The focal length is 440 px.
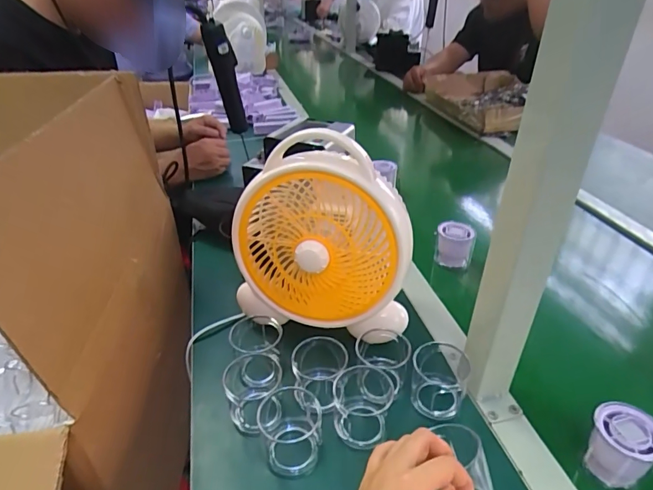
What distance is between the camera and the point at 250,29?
1.744 meters

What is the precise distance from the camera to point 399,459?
12.67 inches

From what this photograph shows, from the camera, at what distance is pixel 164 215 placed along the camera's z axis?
0.670 m

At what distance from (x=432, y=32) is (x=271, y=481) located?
2.081 meters

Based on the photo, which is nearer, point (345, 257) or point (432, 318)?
point (345, 257)

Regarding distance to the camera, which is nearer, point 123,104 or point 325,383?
point 325,383

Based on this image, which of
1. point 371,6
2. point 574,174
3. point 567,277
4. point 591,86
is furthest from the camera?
point 371,6

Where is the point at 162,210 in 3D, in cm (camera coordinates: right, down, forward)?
(-25.1, -5.2, 66.7)

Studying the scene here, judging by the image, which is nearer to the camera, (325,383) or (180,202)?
(325,383)

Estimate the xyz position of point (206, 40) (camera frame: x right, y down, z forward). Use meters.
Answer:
(-0.202, -0.345, 0.737)

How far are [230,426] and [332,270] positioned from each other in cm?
19.8

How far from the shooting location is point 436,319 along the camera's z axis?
0.598 meters

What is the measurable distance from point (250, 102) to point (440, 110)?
1.985 ft

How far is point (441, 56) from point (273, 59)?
2.571ft

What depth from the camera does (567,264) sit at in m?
0.695

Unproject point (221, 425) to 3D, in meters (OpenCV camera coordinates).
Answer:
(-0.111, 0.190, 0.461)

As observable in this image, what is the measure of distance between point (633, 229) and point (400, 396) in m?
0.473

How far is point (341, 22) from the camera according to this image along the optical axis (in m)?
2.407

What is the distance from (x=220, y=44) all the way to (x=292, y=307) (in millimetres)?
463

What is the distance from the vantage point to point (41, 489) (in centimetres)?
33.4

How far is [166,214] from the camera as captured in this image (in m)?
0.694

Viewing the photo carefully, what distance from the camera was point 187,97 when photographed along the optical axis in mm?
1495

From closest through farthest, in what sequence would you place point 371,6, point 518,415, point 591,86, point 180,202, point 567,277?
point 591,86
point 518,415
point 567,277
point 180,202
point 371,6
